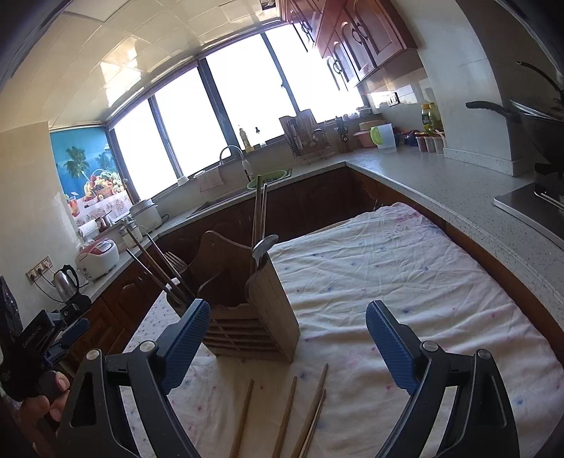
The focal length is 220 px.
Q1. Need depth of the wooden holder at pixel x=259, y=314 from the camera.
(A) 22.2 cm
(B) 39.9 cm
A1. A

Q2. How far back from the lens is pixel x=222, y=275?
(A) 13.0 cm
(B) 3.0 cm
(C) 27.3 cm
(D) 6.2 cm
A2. C

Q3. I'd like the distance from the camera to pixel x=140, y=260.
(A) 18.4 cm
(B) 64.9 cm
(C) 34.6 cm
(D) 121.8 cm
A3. D

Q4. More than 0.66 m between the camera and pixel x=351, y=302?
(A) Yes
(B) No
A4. B

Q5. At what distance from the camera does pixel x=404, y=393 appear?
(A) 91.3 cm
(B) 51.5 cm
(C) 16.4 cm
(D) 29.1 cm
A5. C

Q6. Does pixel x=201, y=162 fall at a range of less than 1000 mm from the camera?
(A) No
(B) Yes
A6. A

